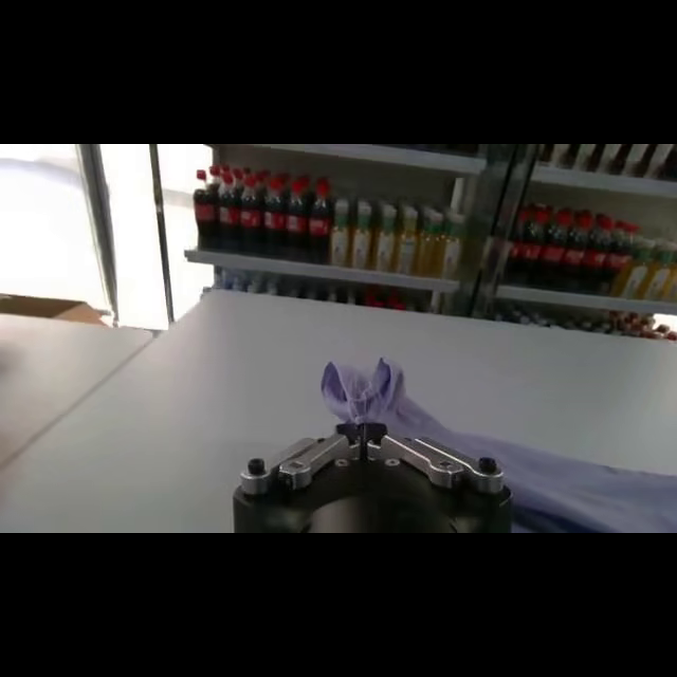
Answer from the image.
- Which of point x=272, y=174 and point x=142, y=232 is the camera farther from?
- Point x=142, y=232.
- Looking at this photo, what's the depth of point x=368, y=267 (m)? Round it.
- 1.1 meters.
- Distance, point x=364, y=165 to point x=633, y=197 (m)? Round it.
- 1.0 meters.
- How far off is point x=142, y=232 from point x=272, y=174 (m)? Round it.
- 0.8 meters.
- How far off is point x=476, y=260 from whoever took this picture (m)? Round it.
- 1.0 meters.
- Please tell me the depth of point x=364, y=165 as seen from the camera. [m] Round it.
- 1.3 meters.
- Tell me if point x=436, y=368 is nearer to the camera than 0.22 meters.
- No.
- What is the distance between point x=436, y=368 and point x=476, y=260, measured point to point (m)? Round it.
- 0.7 meters.
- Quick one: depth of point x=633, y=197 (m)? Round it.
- 1.3 meters.
